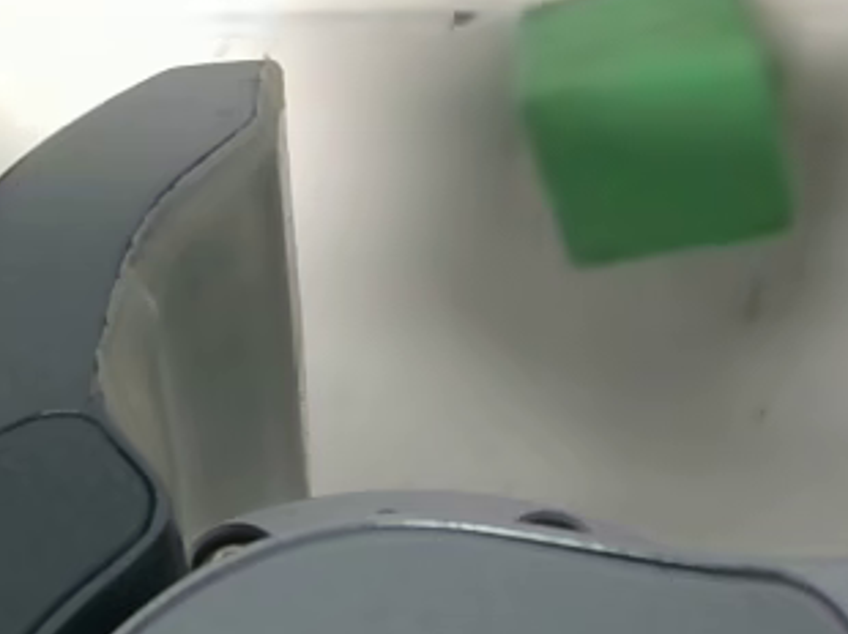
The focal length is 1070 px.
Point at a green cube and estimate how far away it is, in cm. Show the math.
Pixel: (652, 121)
Endpoints: (535, 150), (775, 87)
Span in pixels = √((775 − 535)² + (150 − 87)²) = 248 px
Physical span ≈ 4.0 cm
Depth = focal length × physical span ÷ span in pixels = 1070 × 4.0 ÷ 248 = 17.3 cm
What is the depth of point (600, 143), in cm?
18.4
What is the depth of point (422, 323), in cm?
26.5
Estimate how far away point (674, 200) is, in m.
0.19
